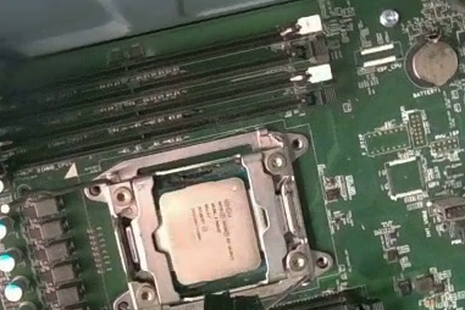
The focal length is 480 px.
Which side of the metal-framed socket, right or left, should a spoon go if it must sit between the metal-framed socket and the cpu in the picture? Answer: left
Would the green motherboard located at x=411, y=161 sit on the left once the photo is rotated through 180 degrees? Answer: yes
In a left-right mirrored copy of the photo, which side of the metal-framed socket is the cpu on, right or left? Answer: right
